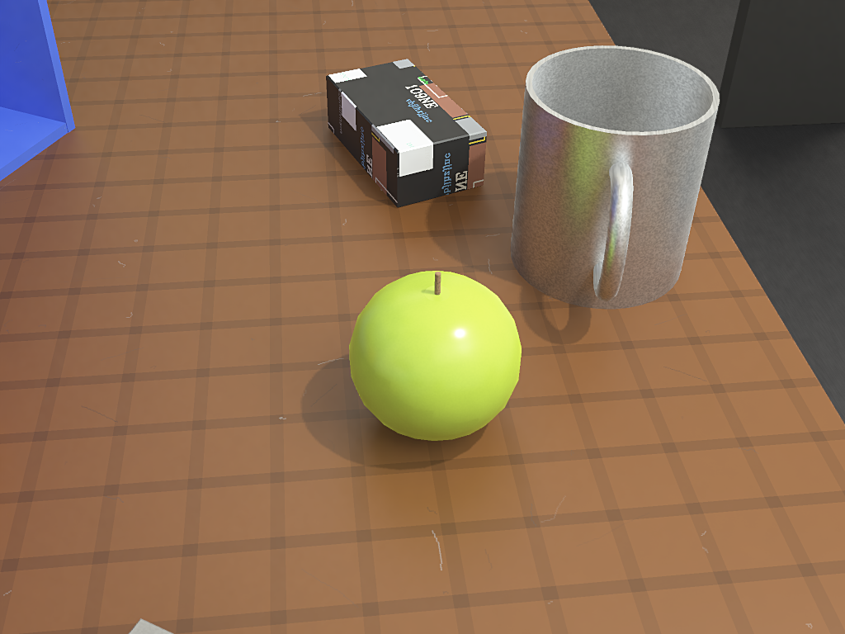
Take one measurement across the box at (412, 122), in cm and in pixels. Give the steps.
Real size ~ 6.6 cm
Opposite edges: (362, 166), (446, 94)
Apparent size = sqrt((446 - 362)**2 + (166 - 94)**2) = 111 px
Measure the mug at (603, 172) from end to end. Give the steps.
Real size ~ 13.4 cm
Opposite edges: (574, 304), (632, 48)
Apparent size = sqrt((632 - 574)**2 + (304 - 48)**2) = 262 px
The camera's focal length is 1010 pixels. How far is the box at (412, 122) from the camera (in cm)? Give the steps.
Distance = focal length * real size / apparent size = 1010 * 6.6 / 111 = 60.1 cm
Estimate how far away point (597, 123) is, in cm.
54.4
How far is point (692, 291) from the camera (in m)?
0.524
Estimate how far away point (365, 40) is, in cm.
75.0
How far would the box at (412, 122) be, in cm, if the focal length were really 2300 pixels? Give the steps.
Distance = focal length * real size / apparent size = 2300 * 6.6 / 111 = 136.8 cm
